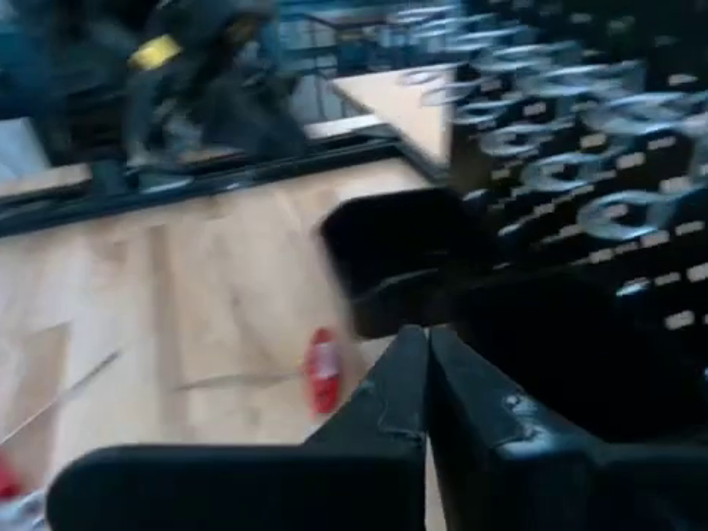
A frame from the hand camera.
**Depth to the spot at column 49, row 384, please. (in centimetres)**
I'd estimate 36.8 centimetres.

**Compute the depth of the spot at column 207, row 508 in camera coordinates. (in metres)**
I'd estimate 0.036 metres.

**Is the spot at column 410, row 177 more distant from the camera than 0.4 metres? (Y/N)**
Y

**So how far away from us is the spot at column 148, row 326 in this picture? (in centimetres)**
41.2 centimetres, roughly.

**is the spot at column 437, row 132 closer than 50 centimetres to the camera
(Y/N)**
N

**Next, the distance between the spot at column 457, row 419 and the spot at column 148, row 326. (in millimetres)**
Approximately 390 millimetres.

